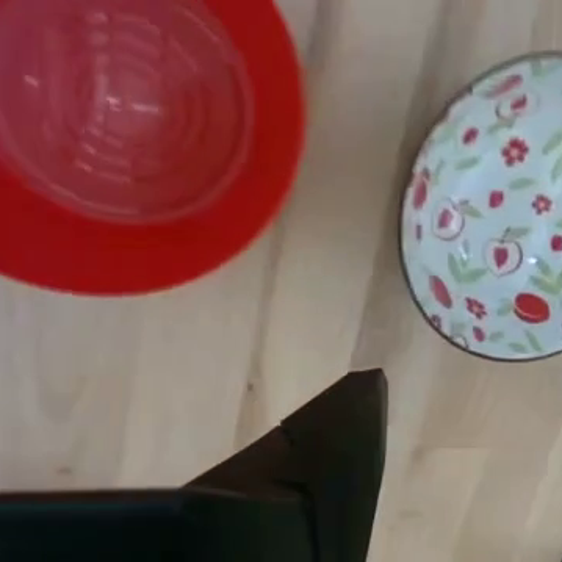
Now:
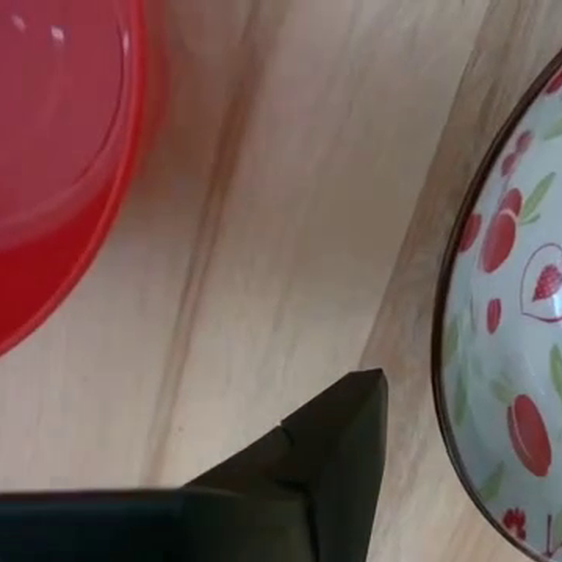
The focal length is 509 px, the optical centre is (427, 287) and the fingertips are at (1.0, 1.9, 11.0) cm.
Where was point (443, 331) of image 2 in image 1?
[401, 238]
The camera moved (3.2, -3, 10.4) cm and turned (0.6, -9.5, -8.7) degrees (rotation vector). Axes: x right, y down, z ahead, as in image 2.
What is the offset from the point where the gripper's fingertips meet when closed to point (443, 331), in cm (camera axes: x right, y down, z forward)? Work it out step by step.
In image 1: (401, 238)
Lens distortion: small
With the camera's turn undone = (401, 238) rotated by (-0.6, 9.5, 8.7) degrees = (493, 246)
Disparity in y = 246 − 331 = -85 px
Pixels from centre = 246 − 287 = -41 px
Depth = (focal length × move down − pixels from centre × move ahead) / disparity = (509 × (-3) − (-41) × 10.4) / (-85) = (-1527 − (-426.4)) / (-85) = -1100.6 / (-85) = 12.9 cm
Right of the camera = (x − centre x) × depth / focal length = (443 − 427) × 12.9 / 509 = 0.4 cm
Down from the camera = (y − centre y) × depth / focal length = (331 − 287) × 12.9 / 509 = 1.1 cm
From the fingertips = (right, down, depth) − fingertips = (0.4, 1.1, 12.9) − (1.0, 1.9, 11.0) = (-0.6, -0.8, 1.9) cm
Between the fingers? no
